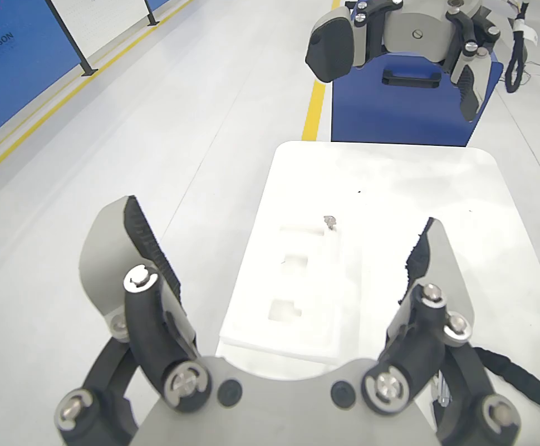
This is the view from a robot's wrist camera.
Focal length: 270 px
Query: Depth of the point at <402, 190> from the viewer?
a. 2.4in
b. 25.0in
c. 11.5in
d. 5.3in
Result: b.
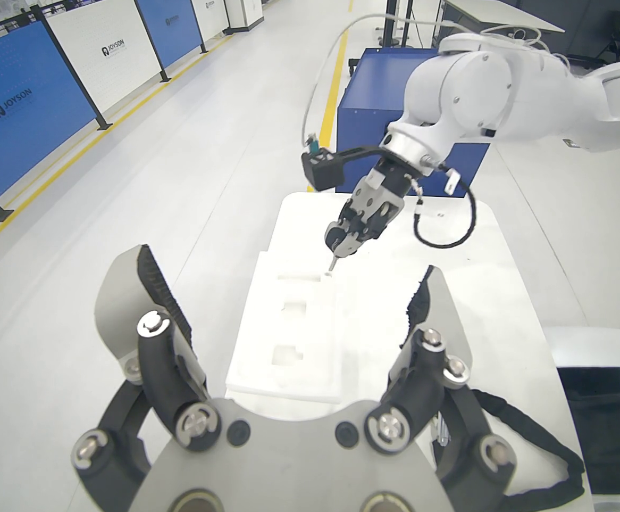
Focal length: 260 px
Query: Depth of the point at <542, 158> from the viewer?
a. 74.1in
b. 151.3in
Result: a.
